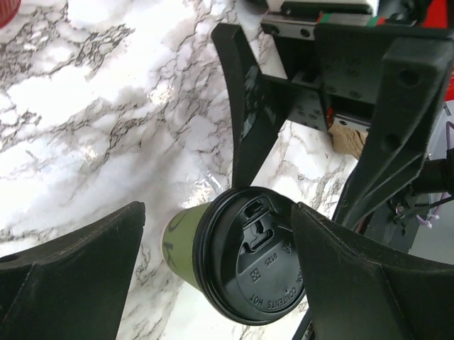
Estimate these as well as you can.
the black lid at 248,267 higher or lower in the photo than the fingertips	lower
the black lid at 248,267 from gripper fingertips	4.3 centimetres
